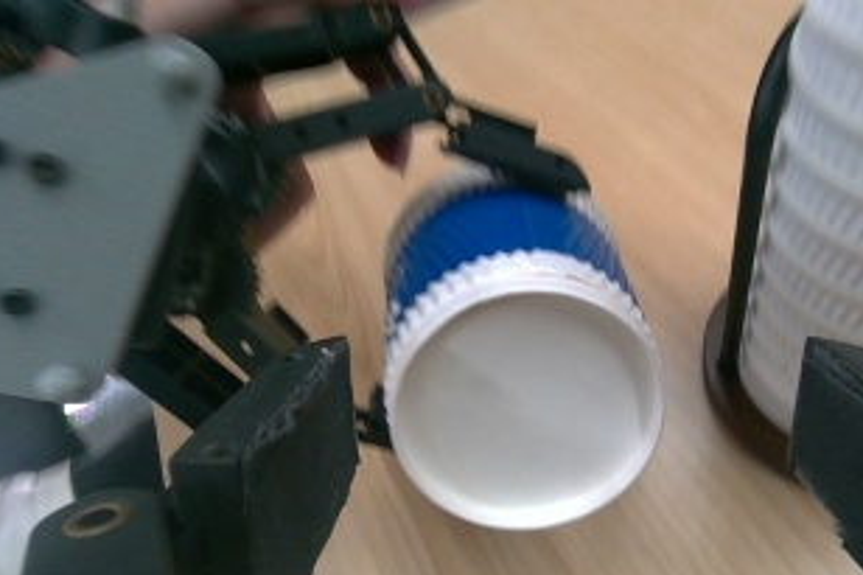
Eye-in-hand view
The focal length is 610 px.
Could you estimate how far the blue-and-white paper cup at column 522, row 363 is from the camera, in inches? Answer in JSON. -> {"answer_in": 5.1}
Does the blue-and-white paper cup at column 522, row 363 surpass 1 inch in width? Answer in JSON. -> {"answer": true}
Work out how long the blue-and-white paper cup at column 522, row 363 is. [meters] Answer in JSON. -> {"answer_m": 0.083}
